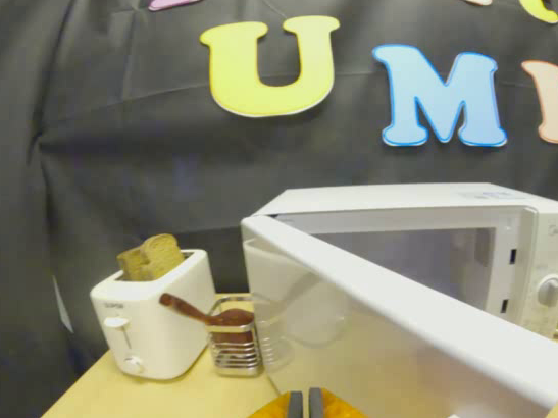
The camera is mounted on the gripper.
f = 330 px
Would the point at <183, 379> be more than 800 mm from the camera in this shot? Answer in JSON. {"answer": false}
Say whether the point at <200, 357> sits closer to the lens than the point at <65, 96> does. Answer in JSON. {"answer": true}
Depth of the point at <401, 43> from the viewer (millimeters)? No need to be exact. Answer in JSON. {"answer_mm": 733}
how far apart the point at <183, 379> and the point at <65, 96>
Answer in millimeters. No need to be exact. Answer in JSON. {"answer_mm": 881}
